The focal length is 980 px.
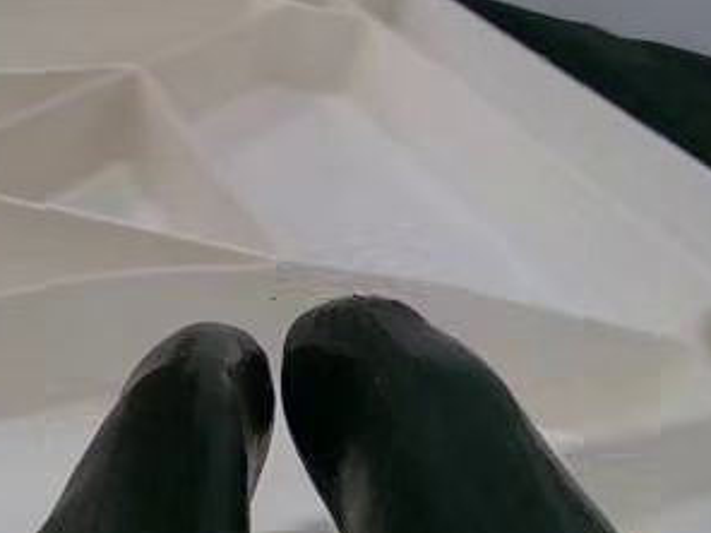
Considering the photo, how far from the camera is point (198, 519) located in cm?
6.4

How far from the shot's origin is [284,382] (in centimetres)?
9.8

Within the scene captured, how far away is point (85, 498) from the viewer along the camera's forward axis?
6.9cm

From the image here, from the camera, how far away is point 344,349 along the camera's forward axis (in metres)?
0.087

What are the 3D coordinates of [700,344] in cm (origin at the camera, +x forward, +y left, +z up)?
(23.3, -7.6, -1.7)

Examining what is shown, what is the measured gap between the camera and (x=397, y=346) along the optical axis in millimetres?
83

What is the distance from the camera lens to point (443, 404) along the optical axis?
0.076 metres

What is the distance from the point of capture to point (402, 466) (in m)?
0.072

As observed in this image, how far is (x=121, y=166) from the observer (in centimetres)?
25.2

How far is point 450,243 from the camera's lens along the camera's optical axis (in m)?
0.263
